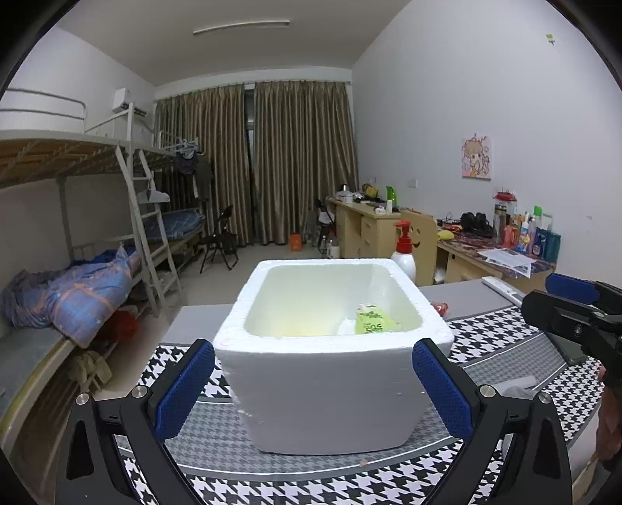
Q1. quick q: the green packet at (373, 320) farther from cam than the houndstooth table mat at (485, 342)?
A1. no

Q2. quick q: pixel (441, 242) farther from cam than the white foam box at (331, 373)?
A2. yes

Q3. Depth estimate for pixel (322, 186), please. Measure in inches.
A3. around 145.0 in

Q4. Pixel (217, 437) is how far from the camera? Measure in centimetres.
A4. around 21.8 cm

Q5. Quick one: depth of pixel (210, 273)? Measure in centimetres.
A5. around 272.8 cm

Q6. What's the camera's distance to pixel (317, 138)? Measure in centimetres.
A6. around 339.6 cm

